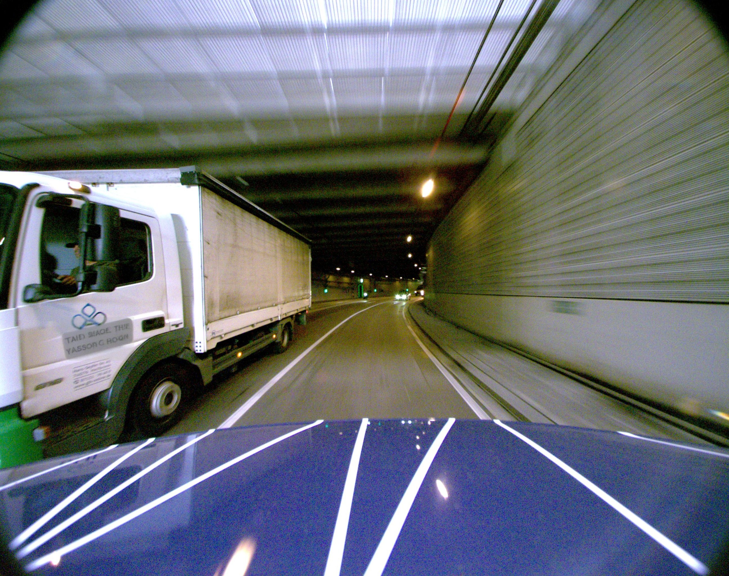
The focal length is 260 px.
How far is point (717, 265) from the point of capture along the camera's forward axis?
2.31 meters

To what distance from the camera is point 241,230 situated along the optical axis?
4.15m

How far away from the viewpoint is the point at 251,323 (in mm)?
4385

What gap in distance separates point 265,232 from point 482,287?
6.02 meters

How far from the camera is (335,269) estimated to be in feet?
125

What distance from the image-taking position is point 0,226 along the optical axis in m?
1.86

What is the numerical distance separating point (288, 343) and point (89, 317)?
480 centimetres

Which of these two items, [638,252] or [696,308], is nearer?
[696,308]

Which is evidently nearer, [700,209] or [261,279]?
[700,209]

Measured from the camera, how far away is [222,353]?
157 inches

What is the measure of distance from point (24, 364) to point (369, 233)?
1442 centimetres

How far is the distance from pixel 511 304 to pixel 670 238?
337cm

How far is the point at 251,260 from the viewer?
4.36 meters

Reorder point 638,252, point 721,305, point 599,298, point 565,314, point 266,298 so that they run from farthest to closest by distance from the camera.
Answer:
point 266,298 → point 565,314 → point 599,298 → point 638,252 → point 721,305

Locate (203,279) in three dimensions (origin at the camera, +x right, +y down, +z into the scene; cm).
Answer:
(-203, -14, 321)

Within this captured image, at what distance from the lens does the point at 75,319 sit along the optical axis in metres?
2.15

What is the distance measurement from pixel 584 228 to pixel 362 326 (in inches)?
345

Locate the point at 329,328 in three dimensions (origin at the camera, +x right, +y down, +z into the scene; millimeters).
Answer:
(-1567, 1619, 10893)

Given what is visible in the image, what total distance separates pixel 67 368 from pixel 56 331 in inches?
11.6

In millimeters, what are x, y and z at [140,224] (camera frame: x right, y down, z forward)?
(-2326, -683, 2638)

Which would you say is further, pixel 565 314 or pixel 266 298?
pixel 266 298

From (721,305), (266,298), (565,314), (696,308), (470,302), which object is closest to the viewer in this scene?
(721,305)

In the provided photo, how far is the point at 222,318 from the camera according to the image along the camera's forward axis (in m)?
3.62
